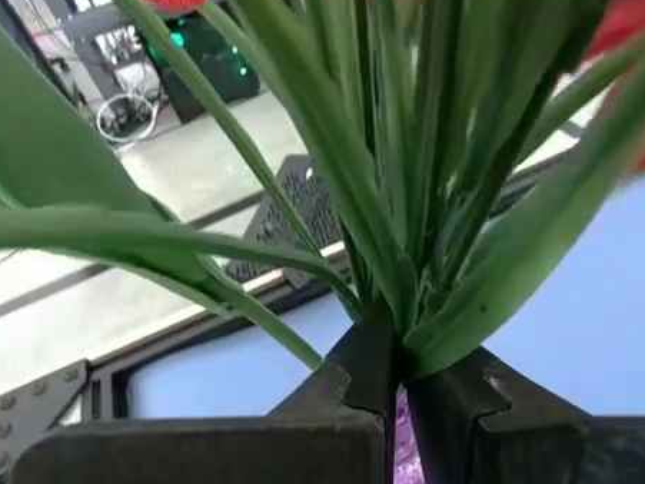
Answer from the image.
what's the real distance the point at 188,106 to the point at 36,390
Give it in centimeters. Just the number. 254
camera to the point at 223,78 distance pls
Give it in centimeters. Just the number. 264
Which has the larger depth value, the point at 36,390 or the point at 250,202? point at 250,202
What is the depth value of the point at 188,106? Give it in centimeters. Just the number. 266
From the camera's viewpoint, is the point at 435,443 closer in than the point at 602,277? yep
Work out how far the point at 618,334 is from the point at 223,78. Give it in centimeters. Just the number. 266
